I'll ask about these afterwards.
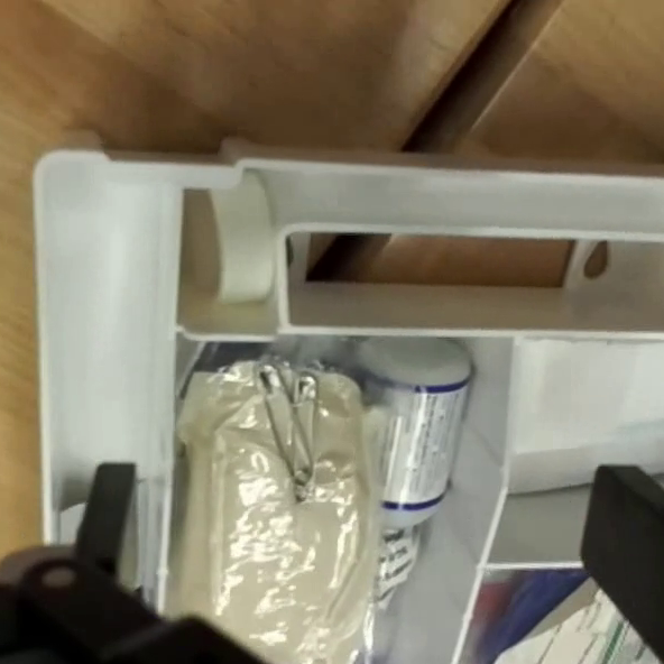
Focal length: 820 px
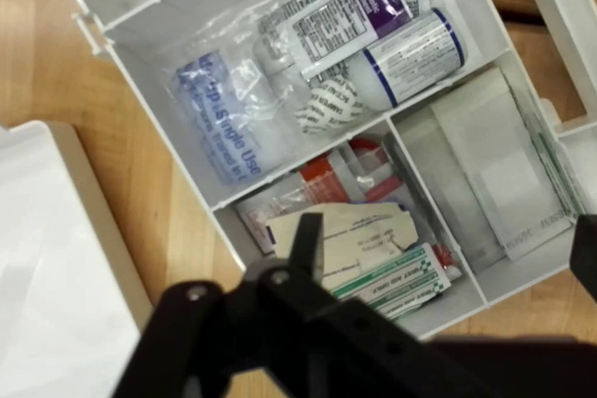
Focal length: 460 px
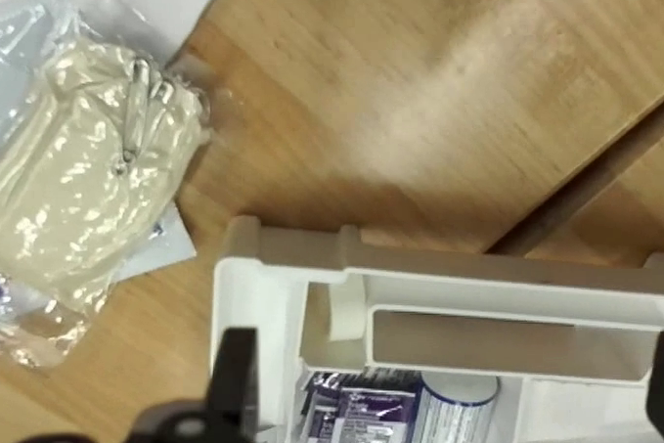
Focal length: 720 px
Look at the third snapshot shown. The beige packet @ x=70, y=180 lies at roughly 10 inches from the camera.
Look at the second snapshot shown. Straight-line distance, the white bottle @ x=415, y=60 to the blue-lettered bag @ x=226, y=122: 4 inches.
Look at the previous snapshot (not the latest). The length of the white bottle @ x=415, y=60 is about 2 inches.
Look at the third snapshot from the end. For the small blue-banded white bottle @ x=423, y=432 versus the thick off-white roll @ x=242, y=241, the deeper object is the small blue-banded white bottle.
